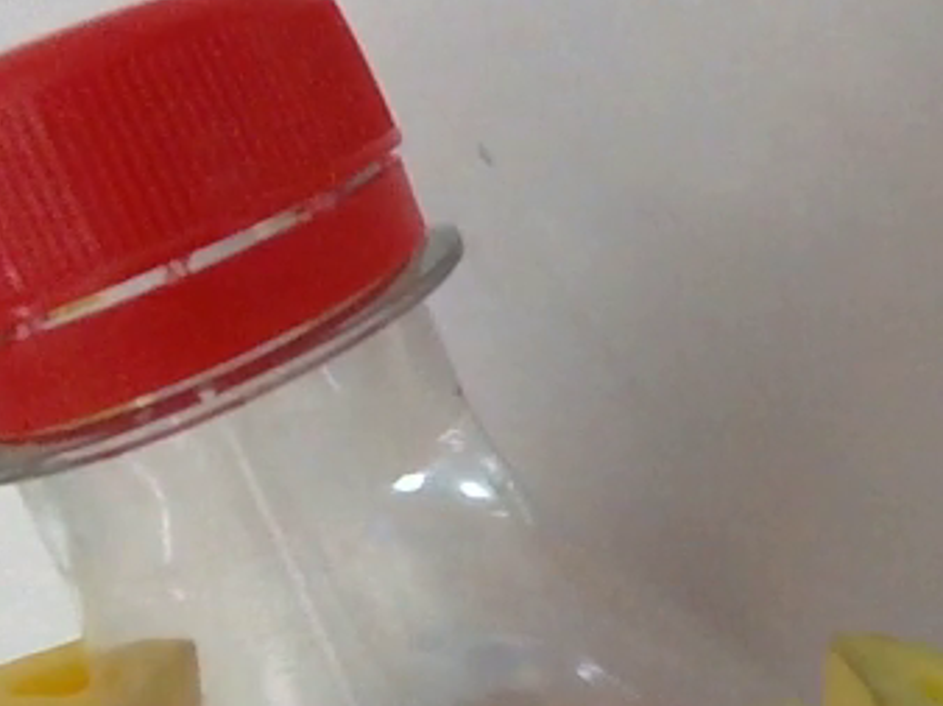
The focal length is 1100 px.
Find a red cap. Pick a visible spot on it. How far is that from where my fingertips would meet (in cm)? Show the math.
Where the fingertips would meet: at (512, 688), depth ~ 9.4 cm
Red cap: at (126, 199), depth ~ 5.9 cm
Ahead = object depth - fingertip depth = 5.9 - 9.4 = -3.5 cm
Right of the fingertips ~ -2.1 cm
Down from the fingertips ~ -3.9 cm
Straight-line distance = sqrt(ahead**2 + right**2 + down**2) = sqrt((-3.5)**2 + (-2.1)**2 + (-3.9)**2) = 5.6 cm
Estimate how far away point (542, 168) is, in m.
0.130
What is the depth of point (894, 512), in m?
0.139
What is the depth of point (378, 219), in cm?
6.8
